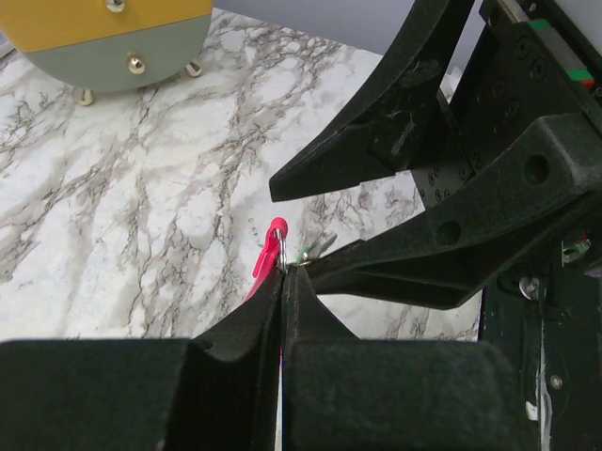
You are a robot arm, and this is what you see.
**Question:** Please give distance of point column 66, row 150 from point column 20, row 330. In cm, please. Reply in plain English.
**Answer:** The straight-line distance between point column 66, row 150 and point column 20, row 330 is 22.4 cm.

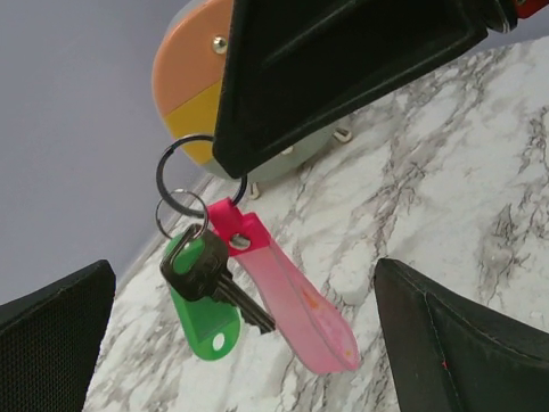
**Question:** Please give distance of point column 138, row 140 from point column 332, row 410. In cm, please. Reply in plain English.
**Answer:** The straight-line distance between point column 138, row 140 and point column 332, row 410 is 53.9 cm.

